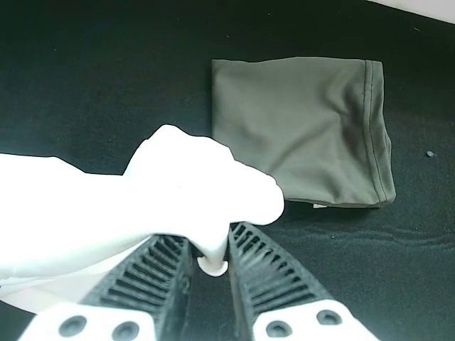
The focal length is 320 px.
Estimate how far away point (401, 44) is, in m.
0.401
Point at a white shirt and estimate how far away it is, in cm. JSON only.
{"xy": [199, 192], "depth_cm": 12.5}
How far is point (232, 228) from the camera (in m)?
0.122
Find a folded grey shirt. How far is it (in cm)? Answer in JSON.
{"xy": [298, 128], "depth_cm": 31.3}
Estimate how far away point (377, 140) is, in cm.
31.3
